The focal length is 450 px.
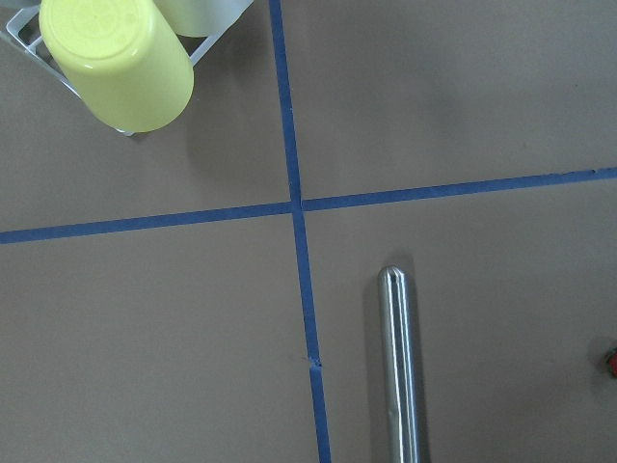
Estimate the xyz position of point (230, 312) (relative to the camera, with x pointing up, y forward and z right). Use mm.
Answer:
(-66, 379, -66)

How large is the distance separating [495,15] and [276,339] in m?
0.340

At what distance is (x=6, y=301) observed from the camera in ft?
1.220

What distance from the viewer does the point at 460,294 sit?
38.8 centimetres

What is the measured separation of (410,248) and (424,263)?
0.72 inches

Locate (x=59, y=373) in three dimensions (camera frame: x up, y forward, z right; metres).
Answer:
(-0.116, 0.373, -0.208)

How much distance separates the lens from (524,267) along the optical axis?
39.1 centimetres

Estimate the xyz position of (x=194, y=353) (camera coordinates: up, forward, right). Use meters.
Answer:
(-0.101, 0.378, -0.097)

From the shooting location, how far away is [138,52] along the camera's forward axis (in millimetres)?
228

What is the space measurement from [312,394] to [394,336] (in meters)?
0.086

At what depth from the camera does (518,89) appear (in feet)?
1.289

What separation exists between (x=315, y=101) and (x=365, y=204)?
98 millimetres

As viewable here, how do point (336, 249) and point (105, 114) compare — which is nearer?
point (105, 114)

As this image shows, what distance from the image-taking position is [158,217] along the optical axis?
378 mm

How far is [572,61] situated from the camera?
39.5 centimetres

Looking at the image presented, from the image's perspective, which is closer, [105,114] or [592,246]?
[105,114]

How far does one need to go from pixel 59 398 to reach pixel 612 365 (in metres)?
0.469

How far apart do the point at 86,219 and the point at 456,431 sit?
1.191 feet

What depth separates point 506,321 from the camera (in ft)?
1.277

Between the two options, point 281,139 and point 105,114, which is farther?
point 281,139

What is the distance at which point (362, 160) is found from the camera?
1.267 ft
